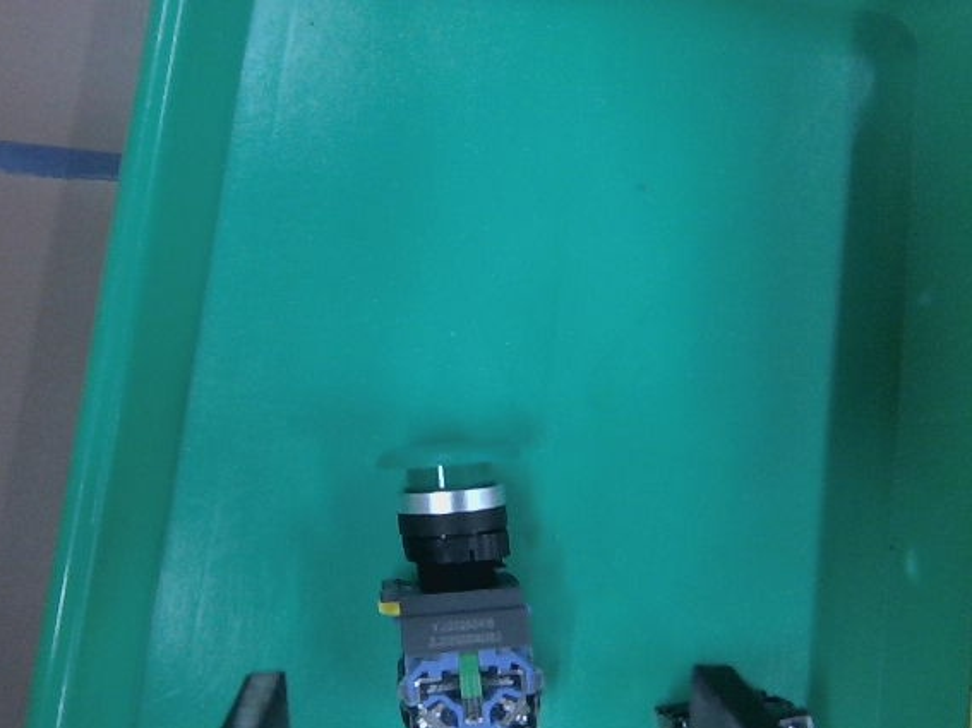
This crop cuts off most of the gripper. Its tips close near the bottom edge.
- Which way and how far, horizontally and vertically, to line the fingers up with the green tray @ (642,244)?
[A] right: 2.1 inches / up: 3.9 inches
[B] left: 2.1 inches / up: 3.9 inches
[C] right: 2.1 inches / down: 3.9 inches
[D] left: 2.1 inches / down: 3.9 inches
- [A]
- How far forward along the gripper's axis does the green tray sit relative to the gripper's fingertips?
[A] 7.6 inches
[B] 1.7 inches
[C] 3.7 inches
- [C]
